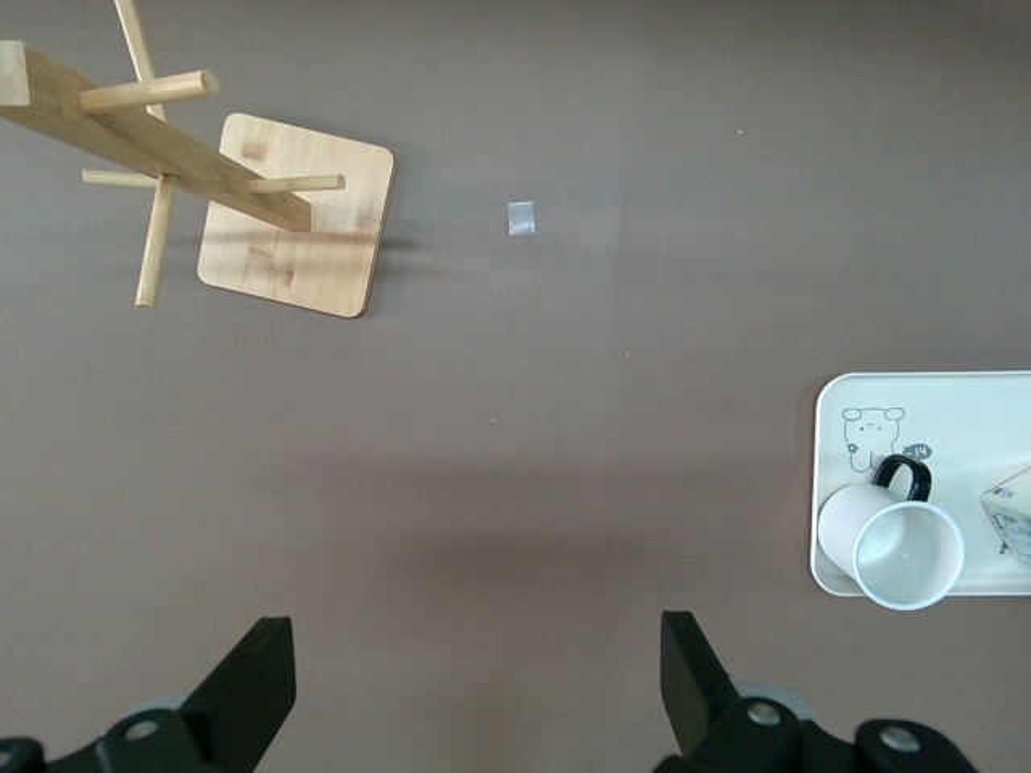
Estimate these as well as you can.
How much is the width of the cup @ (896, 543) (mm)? Approximately 92 millimeters.
